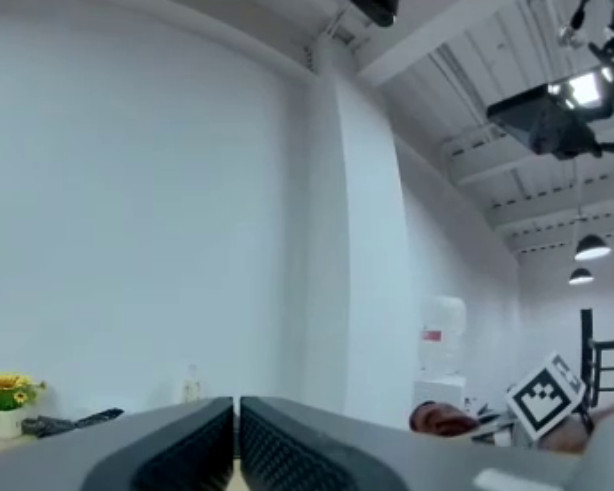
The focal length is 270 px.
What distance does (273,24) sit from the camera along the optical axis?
1549 mm

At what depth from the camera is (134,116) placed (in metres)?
0.901

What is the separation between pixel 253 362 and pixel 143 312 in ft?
1.633

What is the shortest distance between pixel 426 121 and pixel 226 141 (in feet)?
7.384

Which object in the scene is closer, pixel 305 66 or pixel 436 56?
pixel 305 66

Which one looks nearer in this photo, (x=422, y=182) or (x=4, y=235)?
(x=4, y=235)

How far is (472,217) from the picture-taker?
11.425 ft

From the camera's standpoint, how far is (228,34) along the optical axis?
1.304 m

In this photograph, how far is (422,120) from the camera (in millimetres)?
2589

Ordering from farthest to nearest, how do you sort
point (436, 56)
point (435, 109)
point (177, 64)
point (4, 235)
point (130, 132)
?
point (435, 109)
point (436, 56)
point (177, 64)
point (130, 132)
point (4, 235)

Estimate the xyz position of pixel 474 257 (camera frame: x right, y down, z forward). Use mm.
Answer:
(2062, 110, 3225)

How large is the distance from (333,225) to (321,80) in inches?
39.10

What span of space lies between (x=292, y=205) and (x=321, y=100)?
28.53 inches

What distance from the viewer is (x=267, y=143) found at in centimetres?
135.7

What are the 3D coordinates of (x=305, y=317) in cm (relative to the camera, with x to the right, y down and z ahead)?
(-0.1, 34.2, 126.5)

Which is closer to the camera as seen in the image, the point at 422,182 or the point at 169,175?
the point at 169,175

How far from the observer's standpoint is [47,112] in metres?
0.656

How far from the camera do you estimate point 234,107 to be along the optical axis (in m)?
1.267

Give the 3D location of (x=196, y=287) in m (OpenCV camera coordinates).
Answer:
(-0.410, 0.156, 0.937)

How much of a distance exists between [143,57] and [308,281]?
135.1 centimetres

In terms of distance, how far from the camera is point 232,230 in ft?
3.608

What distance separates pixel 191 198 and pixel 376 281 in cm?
90.7

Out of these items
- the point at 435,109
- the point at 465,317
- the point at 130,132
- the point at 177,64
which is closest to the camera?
the point at 130,132
